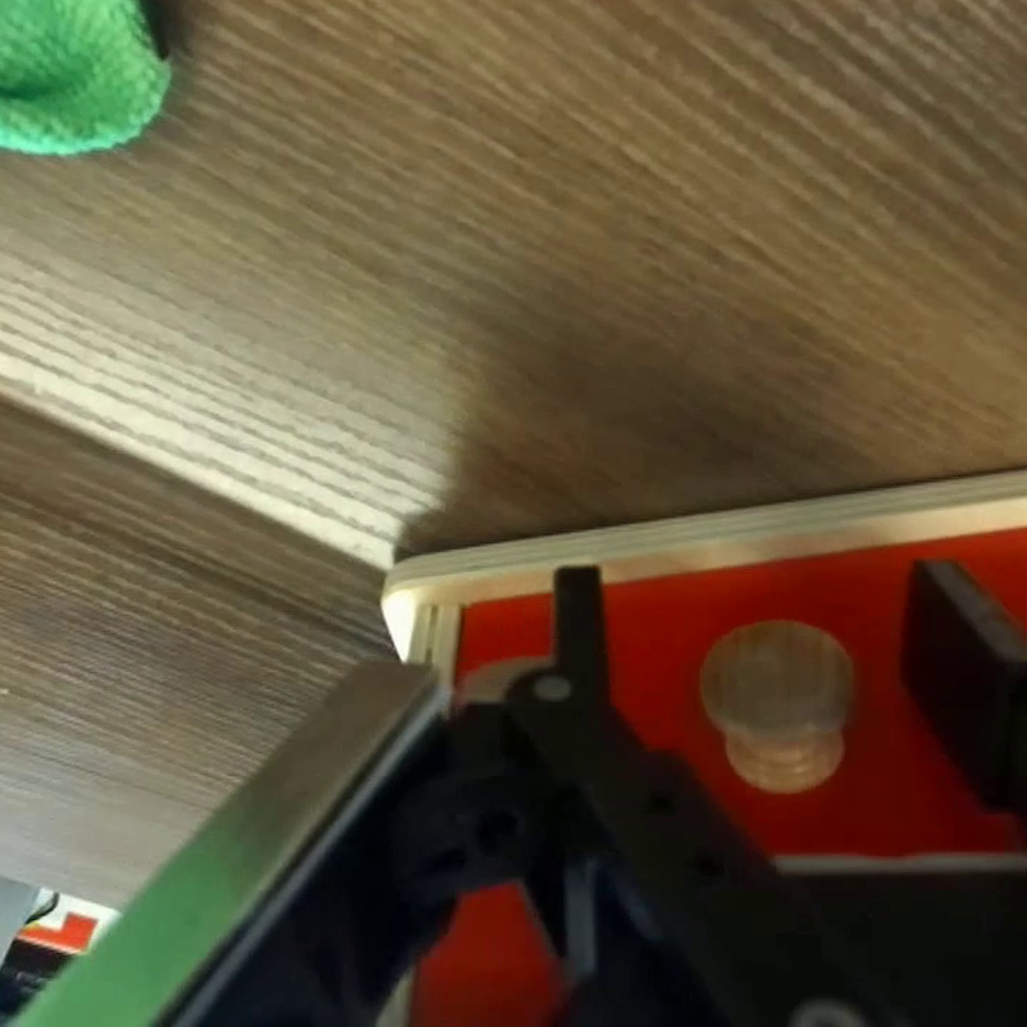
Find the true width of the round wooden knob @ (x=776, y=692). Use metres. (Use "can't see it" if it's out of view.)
0.025
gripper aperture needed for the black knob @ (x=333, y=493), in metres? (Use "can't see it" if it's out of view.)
can't see it
